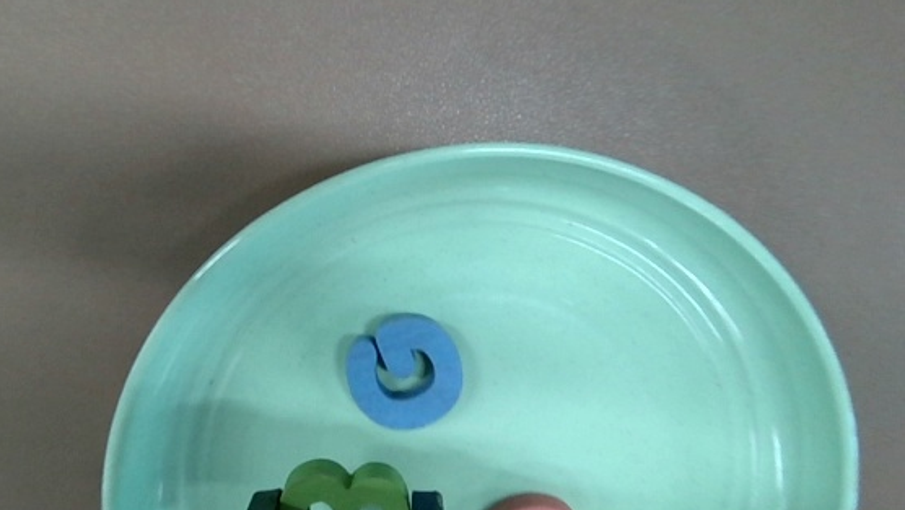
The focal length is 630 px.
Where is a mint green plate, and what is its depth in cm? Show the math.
Pixel: (653, 378)
Edge pixels: (144, 346), (854, 442)
Span in pixels = √((854 − 144)² + (442 − 346)²) = 716 px
Real span ≈ 18.3 cm
Distance = focal length × real span / span in pixels = 630 × 18.3 / 716 = 16.1 cm
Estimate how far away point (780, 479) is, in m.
0.176
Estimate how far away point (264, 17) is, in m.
0.159
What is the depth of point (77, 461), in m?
0.183
